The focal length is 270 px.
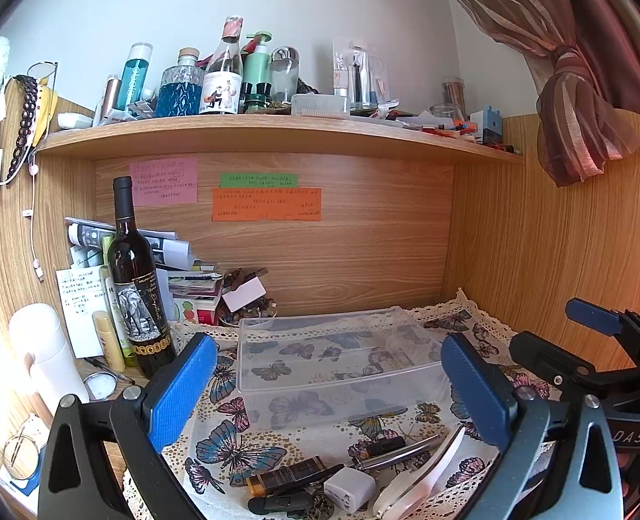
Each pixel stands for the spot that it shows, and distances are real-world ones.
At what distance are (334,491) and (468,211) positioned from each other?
560mm

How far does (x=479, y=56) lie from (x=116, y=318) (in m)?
0.905

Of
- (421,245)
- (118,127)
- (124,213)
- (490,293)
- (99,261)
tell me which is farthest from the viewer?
(421,245)

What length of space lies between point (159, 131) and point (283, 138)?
15.9 centimetres

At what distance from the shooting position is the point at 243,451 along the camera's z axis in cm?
22.7

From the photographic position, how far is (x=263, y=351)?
423mm

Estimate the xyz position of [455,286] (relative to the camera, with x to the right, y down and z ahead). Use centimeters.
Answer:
(31.5, 6.3, 57.3)

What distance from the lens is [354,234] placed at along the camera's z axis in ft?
1.785

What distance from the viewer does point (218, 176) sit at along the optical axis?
1.483 feet

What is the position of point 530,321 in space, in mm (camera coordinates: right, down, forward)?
(367, 109, 360)

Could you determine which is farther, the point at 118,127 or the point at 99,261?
the point at 99,261

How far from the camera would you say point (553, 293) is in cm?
31.5

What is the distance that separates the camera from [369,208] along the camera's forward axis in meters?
0.537

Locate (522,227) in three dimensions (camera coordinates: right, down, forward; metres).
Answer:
(0.356, -0.056, 0.377)

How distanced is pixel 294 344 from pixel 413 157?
40.9 cm

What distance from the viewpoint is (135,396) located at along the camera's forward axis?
0.206 ft

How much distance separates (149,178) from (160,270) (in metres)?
0.201

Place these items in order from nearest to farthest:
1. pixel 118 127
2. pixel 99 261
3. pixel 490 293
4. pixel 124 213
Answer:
pixel 118 127 → pixel 124 213 → pixel 99 261 → pixel 490 293

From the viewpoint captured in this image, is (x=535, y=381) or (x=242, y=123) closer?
(x=242, y=123)

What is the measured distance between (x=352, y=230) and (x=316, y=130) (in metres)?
0.289

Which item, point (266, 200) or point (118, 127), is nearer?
point (118, 127)

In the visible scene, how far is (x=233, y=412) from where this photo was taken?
0.282 m

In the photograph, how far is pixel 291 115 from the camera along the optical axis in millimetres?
258
